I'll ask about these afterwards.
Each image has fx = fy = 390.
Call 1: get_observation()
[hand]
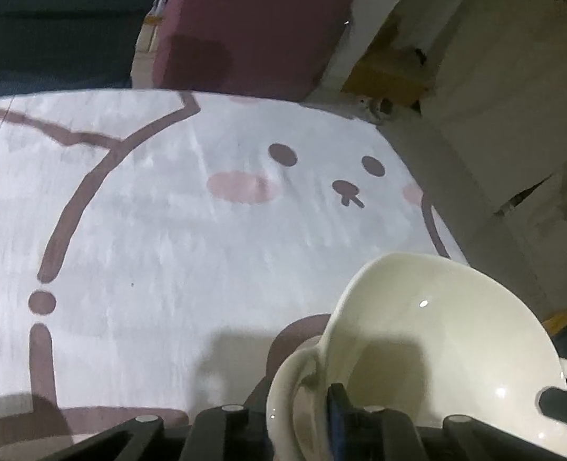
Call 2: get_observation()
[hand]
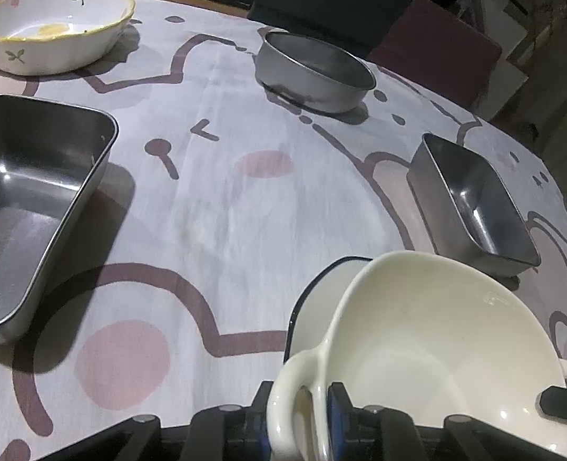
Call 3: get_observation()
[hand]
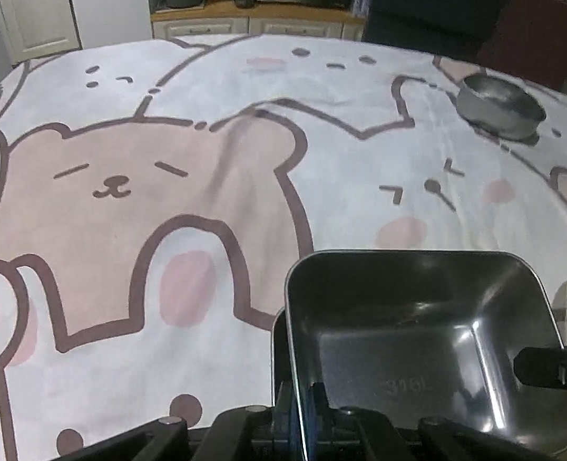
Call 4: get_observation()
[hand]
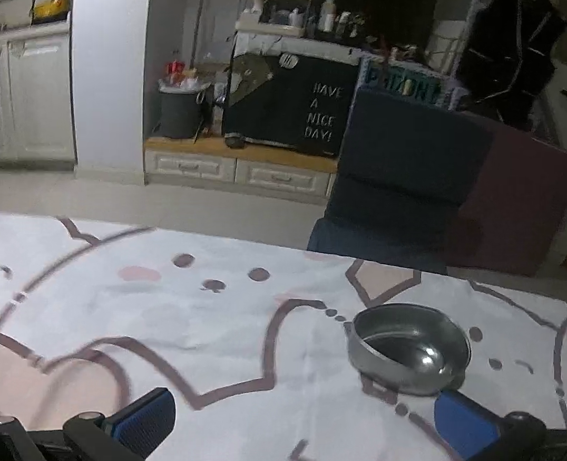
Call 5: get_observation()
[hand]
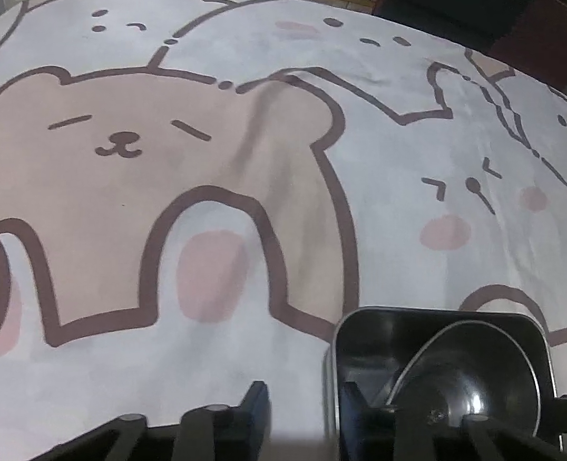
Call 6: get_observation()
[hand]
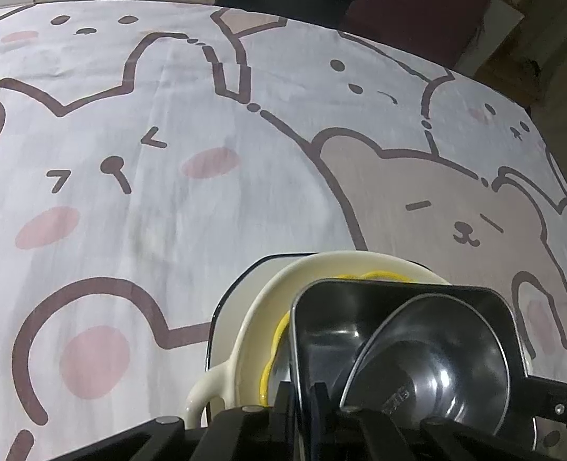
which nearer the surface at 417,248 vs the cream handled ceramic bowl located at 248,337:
cream handled ceramic bowl located at 248,337
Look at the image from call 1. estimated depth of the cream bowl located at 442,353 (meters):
0.2
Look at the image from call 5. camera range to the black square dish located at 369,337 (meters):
0.2
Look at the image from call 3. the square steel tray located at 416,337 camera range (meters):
0.2
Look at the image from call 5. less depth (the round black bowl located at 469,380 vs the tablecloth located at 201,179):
round black bowl
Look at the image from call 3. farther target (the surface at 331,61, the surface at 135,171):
surface at 331,61
